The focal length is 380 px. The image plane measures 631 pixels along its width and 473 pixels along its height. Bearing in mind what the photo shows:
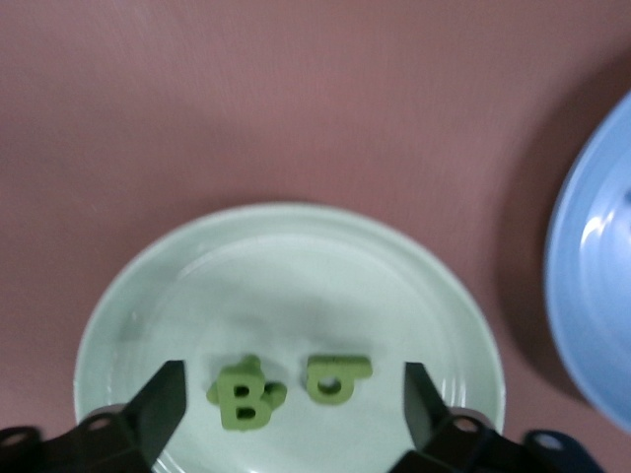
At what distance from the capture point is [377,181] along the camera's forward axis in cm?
18.0

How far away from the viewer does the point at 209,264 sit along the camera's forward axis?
0.593 feet

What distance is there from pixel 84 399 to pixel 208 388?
0.056 meters

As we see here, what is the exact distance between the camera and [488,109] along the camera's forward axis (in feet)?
0.567

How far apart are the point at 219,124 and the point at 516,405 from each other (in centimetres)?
20.8

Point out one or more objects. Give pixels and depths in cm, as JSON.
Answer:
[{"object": "rounded letter", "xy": [335, 378], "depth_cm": 19.2}]

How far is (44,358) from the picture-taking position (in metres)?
0.199

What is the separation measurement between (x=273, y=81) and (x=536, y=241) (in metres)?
0.146

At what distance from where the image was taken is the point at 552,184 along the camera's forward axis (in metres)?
0.179

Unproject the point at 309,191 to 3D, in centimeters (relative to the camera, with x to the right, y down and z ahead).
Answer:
(-0.5, -2.3, 18.1)

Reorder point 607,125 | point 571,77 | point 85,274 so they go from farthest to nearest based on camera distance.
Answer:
point 85,274
point 571,77
point 607,125

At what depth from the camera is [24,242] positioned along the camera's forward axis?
0.187 metres

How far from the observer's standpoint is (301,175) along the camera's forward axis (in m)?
0.180

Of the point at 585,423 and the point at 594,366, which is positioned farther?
the point at 585,423

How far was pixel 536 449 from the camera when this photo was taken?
0.094 meters

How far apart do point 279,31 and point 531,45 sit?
112 millimetres

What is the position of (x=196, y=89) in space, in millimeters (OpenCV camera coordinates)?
(-55, -69, 173)

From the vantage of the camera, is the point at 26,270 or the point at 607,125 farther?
the point at 26,270
